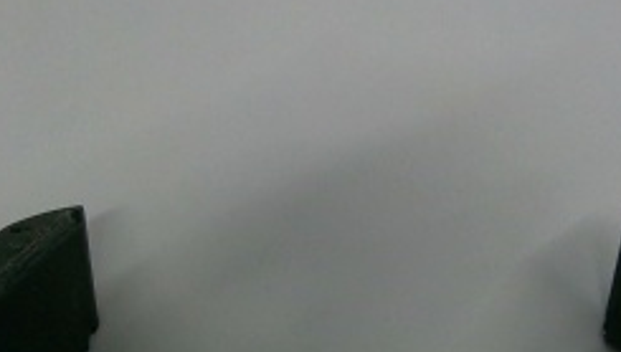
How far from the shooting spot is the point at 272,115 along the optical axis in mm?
122

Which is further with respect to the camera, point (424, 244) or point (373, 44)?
point (373, 44)

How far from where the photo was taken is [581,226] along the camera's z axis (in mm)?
108

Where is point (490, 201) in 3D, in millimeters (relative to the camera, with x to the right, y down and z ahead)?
(36, 5, 111)

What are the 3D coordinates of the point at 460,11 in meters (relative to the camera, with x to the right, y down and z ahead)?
(0.037, -0.040, 0.137)

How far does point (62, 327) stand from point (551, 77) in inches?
4.41

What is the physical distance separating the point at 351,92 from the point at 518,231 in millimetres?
47

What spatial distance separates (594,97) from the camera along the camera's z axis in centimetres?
12.4

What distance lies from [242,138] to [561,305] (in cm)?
7.1

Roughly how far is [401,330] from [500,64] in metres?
0.067

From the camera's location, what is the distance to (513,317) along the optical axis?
100mm

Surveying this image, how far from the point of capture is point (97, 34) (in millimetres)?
134

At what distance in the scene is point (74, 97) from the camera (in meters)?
0.124

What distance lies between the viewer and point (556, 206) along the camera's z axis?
111 mm

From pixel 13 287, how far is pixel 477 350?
0.245ft

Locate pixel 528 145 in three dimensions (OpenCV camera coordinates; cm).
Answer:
(4.6, -0.6, 11.8)

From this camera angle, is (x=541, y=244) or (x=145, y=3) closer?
(x=541, y=244)

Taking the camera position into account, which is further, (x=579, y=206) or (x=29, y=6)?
(x=29, y=6)

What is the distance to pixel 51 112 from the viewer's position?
0.401ft

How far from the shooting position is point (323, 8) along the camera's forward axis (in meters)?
0.137

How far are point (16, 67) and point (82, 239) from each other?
0.067 m
